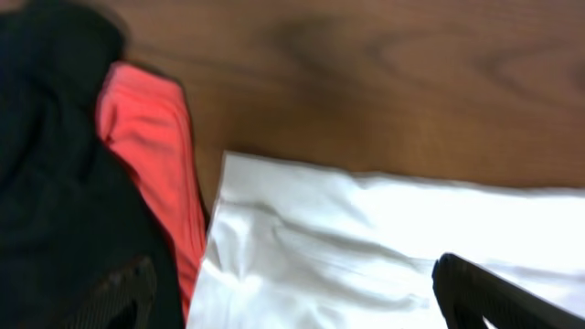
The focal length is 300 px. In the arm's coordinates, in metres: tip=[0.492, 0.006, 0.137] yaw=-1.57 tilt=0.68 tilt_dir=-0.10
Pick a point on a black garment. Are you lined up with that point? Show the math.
Black garment: pixel (79, 228)
Spot straight below the gripper: (278, 246)
Offset right in the picture ≈ -0.147 m
Offset up in the picture ≈ 0.012 m
Picture right, in the arm's axes = (cos(yaw), sin(yaw)) = (cos(-1.57), sin(-1.57)) = (0.001, -1.000)
Picture up, in the arm's axes = (-sin(yaw), cos(yaw)) = (1.000, 0.001)
Move = offset right * picture right + offset up * picture up = -0.147 * (0.001, -1.000) + 0.012 * (1.000, 0.001) = (0.012, 0.147) m
Goal = tip + move = (0.492, 0.006) + (0.012, 0.147) = (0.504, 0.153) m
Length of the move = sqrt(0.012^2 + 0.147^2) = 0.147 m
Lined up (within 0.02 m)? 0.147 >= 0.02, so no
